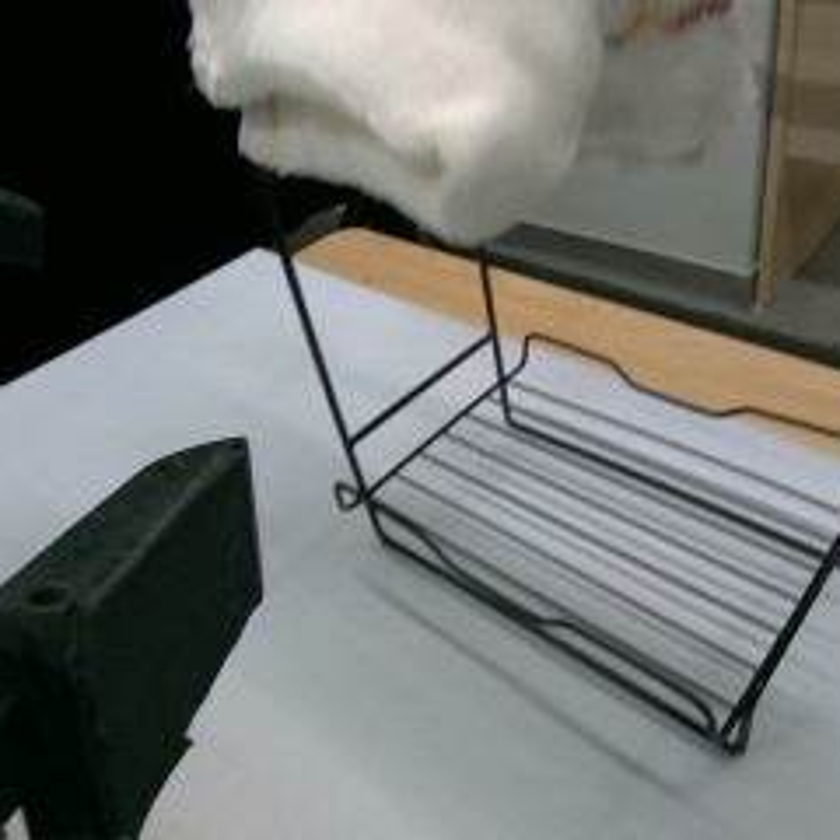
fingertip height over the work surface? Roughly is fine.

~208 mm.

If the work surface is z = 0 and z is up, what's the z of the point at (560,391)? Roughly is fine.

~0 mm.

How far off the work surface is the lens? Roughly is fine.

~285 mm.

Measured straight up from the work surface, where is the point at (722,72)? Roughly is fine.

~233 mm.

